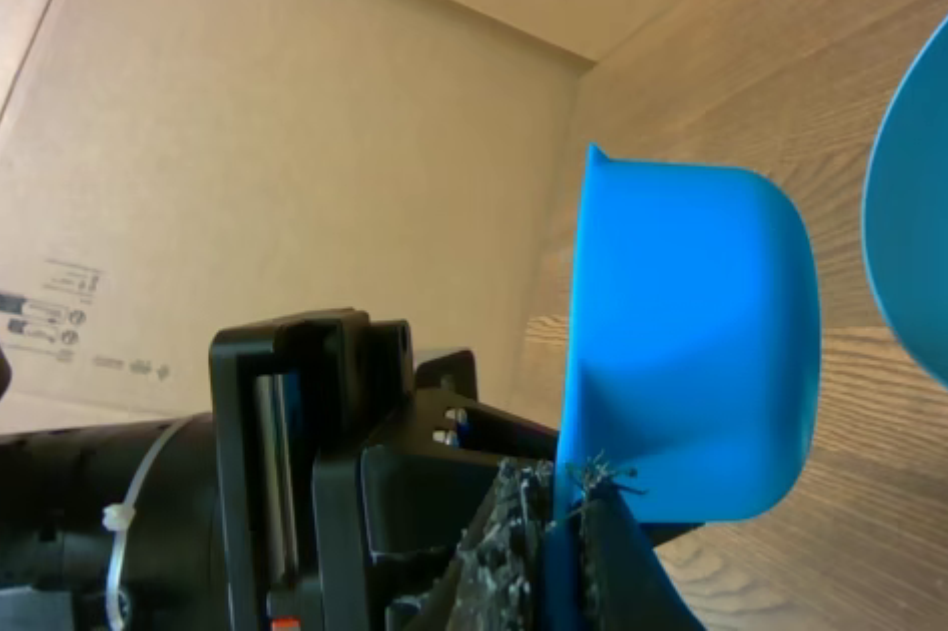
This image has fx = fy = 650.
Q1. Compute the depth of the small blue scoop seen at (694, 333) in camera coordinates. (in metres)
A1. ~0.114 m

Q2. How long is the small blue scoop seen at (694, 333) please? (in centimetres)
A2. ~6.9 cm

